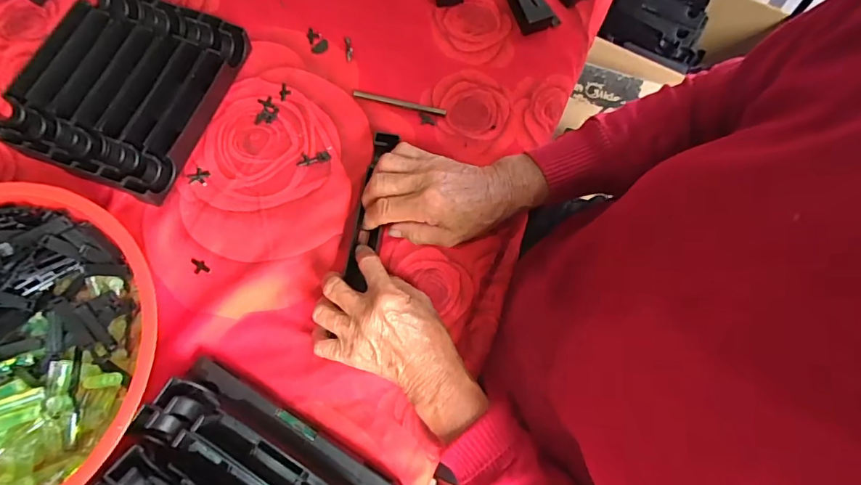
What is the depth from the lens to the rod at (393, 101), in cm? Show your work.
Edges: (352, 92), (446, 114)
Actual size across the line of sight: about 9.8 cm
Size in the image = sqrt((446 - 352)^2 + (114 - 92)^2) = 97 px
Focal length: about 460 px
Depth = focal length * actual size / size in the image = 460 * 9.8 / 97 = 46.5 cm
